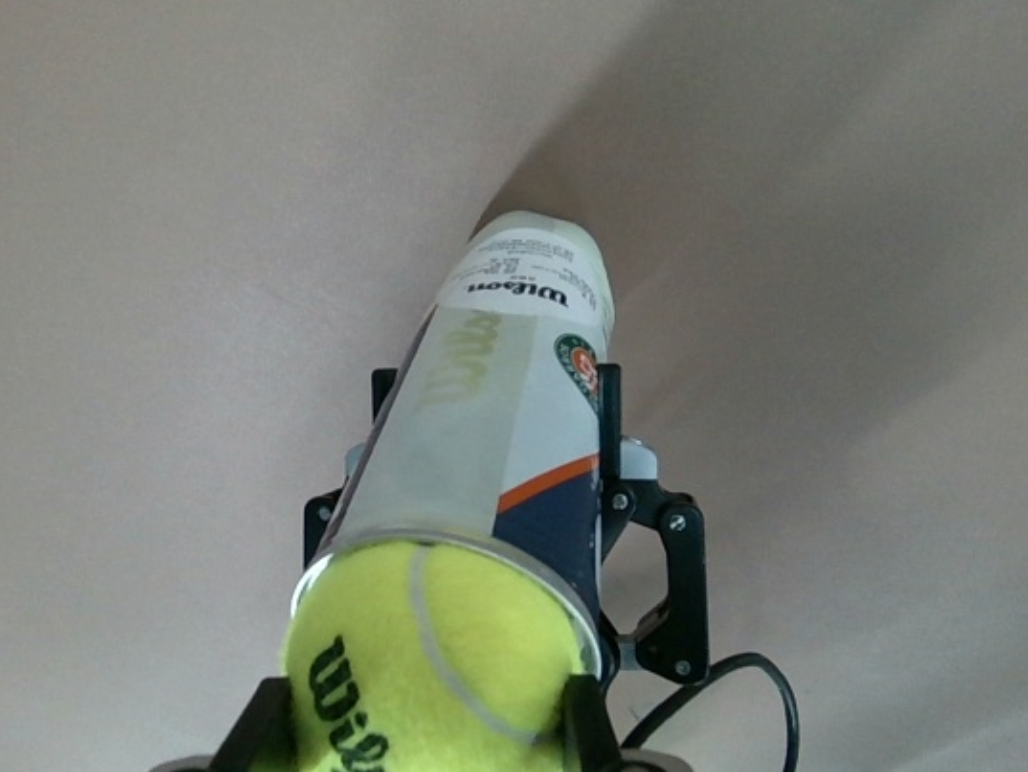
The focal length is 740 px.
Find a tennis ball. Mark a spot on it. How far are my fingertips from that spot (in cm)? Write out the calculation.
Where the fingertips would meet: at (428, 707), depth ~ 16.4 cm
Tennis ball: at (431, 659), depth ~ 13.2 cm
Forward = object depth - fingertip depth = 13.2 - 16.4 = -3.2 cm
Right of the fingertips ~ 0.3 cm
Down from the fingertips ~ -2.0 cm
Total distance = sqrt(forward**2 + right**2 + down**2) = sqrt((-3.2)**2 + 0.3**2 + (-2.0)**2) = 3.8 cm
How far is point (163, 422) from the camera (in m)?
0.422
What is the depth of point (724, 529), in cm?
41.5
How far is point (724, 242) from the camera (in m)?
0.314
